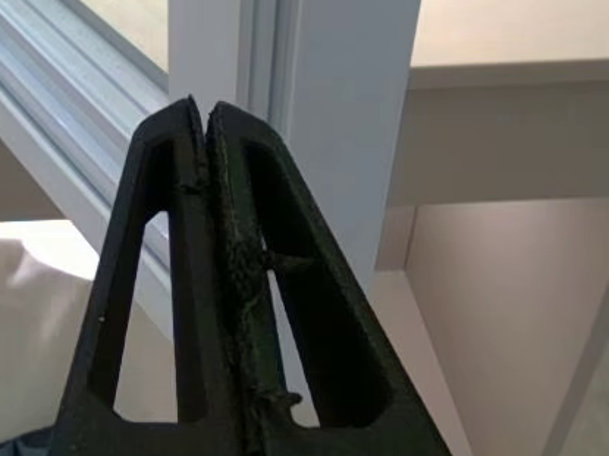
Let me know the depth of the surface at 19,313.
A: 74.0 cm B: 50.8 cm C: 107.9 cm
A
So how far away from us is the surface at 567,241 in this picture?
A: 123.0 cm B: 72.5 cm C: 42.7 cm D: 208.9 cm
B
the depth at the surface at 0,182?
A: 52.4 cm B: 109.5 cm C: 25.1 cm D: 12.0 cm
A
